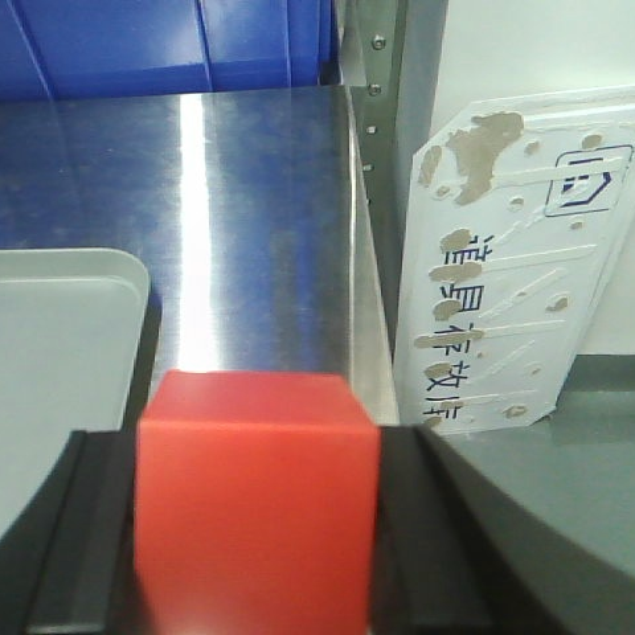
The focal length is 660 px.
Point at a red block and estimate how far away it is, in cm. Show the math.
Pixel: (257, 496)
Opposite edges: (134, 502), (377, 505)
Size in pixels = √((377 - 134)² + (505 - 502)²) = 243 px
True size ≈ 3.3 cm
Depth = focal length × true size / size in pixels = 660 × 3.3 / 243 = 9.0 cm
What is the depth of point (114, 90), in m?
0.555
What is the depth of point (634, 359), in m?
1.114
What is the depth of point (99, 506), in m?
0.089
